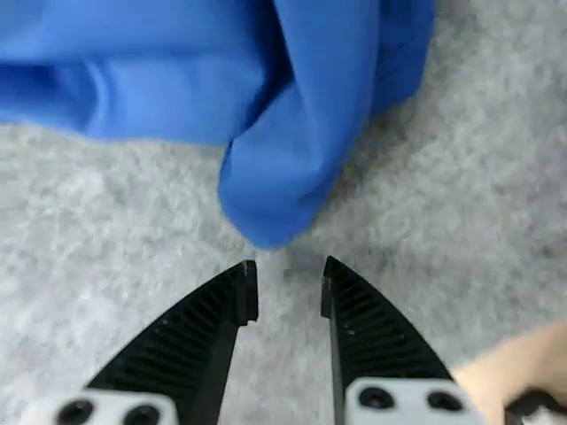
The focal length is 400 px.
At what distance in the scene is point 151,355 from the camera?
0.09 meters

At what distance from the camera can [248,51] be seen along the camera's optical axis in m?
0.13

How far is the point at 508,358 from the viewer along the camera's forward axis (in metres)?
0.15

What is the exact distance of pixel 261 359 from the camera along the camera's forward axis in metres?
0.16

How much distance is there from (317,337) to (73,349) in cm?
9.7

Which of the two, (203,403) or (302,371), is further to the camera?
(302,371)

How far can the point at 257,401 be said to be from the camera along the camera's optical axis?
162 millimetres

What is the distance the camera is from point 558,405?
153mm

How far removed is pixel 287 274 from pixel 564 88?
114mm

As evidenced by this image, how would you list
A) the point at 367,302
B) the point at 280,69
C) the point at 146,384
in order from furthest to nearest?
1. the point at 280,69
2. the point at 367,302
3. the point at 146,384

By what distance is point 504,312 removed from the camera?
5.99 inches

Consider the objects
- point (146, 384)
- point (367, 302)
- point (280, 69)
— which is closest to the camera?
point (146, 384)

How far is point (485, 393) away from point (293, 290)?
85mm

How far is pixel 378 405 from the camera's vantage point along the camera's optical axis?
74 mm

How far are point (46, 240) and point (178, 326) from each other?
0.272 feet

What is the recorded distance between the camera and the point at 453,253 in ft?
0.48

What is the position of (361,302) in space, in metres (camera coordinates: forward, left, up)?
(0.107, -0.023, -0.025)

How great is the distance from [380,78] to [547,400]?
5.41 inches

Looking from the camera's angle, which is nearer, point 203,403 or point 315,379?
point 203,403

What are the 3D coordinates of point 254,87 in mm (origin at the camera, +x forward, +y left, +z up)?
(132, 6, 40)

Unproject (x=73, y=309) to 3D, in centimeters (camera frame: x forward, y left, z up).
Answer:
(15.7, 7.7, -3.9)

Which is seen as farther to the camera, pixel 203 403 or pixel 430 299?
pixel 430 299

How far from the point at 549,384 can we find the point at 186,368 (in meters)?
0.15
